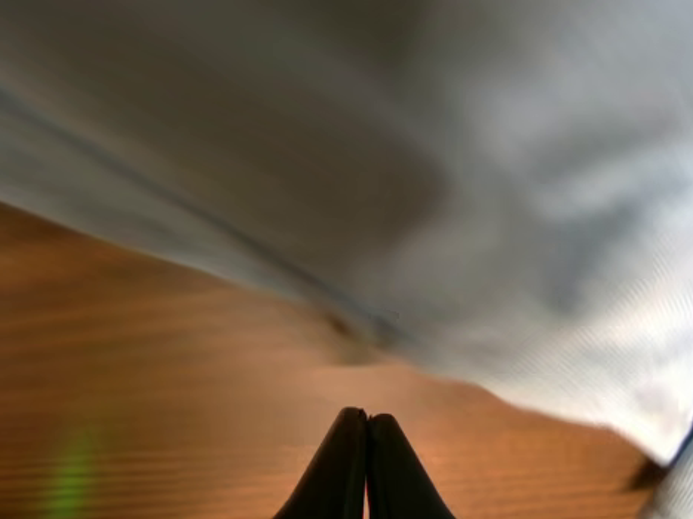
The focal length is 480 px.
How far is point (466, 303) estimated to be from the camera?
3.58 inches

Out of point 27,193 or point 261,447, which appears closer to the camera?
point 27,193

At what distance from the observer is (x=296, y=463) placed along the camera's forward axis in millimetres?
125

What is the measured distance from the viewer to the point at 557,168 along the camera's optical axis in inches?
2.90

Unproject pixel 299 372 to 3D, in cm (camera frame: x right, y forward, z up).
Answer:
(-1.0, 10.1, -2.4)

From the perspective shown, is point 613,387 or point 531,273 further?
point 613,387

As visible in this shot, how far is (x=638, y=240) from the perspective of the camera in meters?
0.083

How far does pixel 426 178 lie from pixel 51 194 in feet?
0.184

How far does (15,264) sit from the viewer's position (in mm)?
81

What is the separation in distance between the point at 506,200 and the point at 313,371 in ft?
0.172

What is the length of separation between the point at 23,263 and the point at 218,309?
3.2 cm

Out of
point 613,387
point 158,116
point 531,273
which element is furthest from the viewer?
point 613,387

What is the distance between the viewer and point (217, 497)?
0.443ft

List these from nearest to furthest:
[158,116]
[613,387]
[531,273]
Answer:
[158,116] < [531,273] < [613,387]

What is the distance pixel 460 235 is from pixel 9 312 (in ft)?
0.262

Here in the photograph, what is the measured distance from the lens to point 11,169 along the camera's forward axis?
7.0 centimetres

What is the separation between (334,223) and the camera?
3.08 inches

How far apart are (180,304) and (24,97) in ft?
0.128

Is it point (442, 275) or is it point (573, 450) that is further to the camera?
point (573, 450)

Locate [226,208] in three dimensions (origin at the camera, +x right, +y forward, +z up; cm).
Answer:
(-1.8, 7.6, 0.8)

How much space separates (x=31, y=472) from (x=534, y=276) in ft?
0.419

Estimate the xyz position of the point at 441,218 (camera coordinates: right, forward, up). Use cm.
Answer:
(1.6, 7.9, 0.7)

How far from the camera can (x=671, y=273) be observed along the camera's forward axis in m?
0.088
